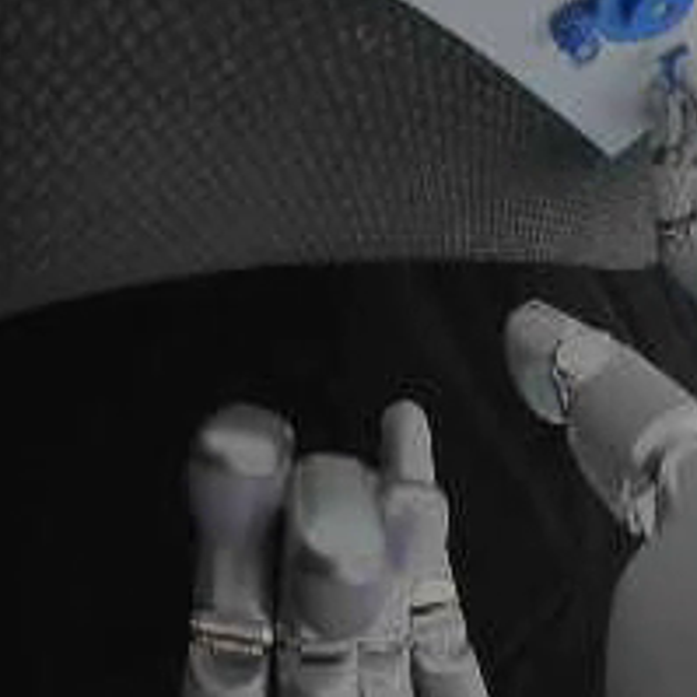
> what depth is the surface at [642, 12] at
17.7 centimetres, roughly.
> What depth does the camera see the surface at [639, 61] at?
Somewhere near 24.4 centimetres.
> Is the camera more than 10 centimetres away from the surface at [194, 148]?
yes
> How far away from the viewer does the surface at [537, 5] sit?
It's roughly 19.6 centimetres from the lens.
